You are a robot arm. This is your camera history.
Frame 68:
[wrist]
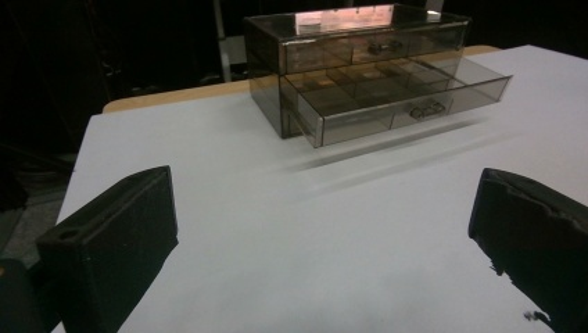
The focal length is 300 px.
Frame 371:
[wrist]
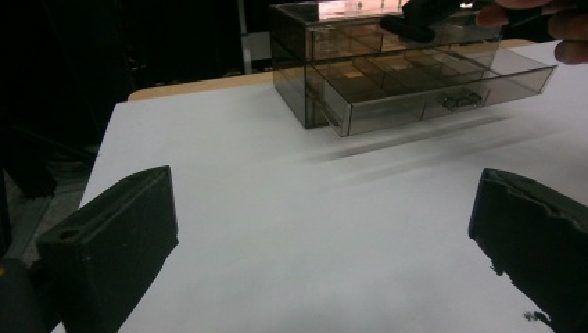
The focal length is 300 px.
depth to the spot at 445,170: 26.1 centimetres
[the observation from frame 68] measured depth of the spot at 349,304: 18.3 centimetres
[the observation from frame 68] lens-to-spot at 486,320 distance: 17.3 centimetres
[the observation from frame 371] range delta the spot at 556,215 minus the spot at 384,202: -17.0 centimetres
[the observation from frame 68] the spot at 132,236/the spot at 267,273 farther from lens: the spot at 267,273
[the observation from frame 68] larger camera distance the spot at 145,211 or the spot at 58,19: the spot at 58,19
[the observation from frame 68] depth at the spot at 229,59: 169.6 centimetres
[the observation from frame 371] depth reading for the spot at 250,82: 50.7 centimetres
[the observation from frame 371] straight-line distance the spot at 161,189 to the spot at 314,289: 12.7 centimetres
